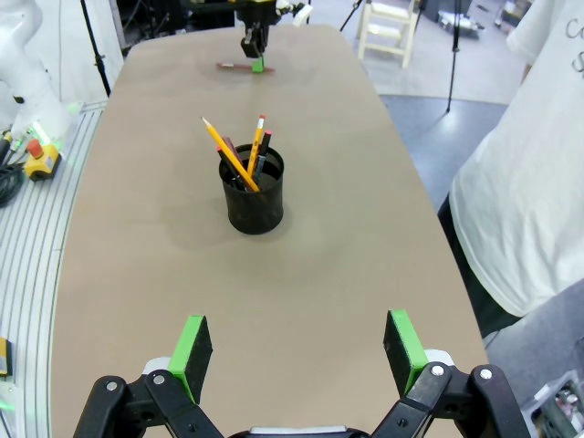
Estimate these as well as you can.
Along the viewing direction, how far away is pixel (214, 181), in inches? 20.5 inches
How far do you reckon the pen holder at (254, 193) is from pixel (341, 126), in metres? 0.292 metres
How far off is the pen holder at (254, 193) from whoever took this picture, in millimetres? 397 millimetres
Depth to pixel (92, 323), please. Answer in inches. 15.2 inches
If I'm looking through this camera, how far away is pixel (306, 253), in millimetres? 459 millimetres
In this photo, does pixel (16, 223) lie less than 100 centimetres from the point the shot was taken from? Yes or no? Yes
